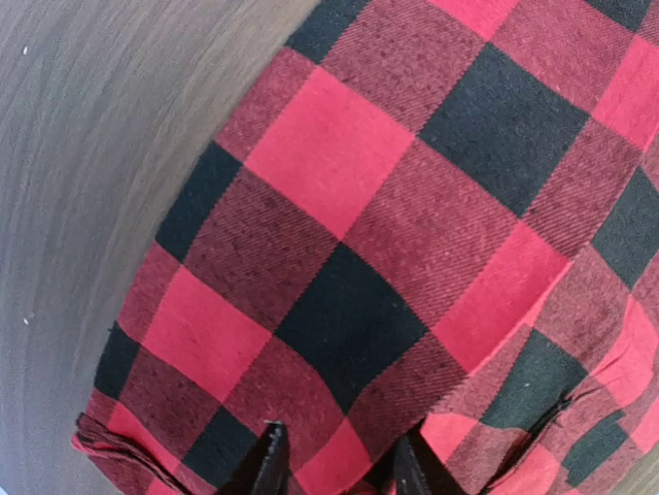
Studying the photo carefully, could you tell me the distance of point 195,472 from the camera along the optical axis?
0.129 metres

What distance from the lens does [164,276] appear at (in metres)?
0.115

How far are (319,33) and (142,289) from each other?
4.36 inches

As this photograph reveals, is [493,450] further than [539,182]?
Yes

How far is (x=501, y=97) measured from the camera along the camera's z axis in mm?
88

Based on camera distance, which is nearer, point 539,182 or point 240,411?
point 539,182

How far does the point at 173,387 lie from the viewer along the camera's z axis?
0.124m

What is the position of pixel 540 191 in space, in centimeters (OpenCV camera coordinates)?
(5.7, -1.9, 8.6)

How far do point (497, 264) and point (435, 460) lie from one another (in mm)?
56

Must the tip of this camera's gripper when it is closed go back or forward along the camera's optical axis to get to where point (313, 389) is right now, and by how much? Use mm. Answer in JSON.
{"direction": "forward", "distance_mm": 23}

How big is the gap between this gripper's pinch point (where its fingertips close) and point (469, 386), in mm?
44

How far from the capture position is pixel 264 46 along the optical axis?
0.329 ft

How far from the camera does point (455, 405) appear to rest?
104mm

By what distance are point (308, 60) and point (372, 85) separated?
0.073 feet

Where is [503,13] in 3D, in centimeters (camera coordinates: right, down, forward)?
(5.3, -7.8, 8.3)

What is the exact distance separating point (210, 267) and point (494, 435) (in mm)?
120

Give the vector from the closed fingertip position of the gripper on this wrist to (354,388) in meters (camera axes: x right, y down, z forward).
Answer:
(0.004, -0.009, 0.018)

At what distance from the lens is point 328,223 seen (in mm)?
107

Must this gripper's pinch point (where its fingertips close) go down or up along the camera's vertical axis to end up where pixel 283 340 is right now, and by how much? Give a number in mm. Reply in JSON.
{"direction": "up", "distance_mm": 25}

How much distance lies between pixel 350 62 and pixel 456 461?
14.4 centimetres

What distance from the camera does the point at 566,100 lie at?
0.081 m

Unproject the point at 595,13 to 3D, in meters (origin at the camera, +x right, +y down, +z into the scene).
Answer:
(0.085, -0.081, 0.073)

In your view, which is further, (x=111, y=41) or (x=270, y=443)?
(x=111, y=41)

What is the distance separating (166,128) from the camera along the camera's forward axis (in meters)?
0.109

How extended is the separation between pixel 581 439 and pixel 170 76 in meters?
0.224
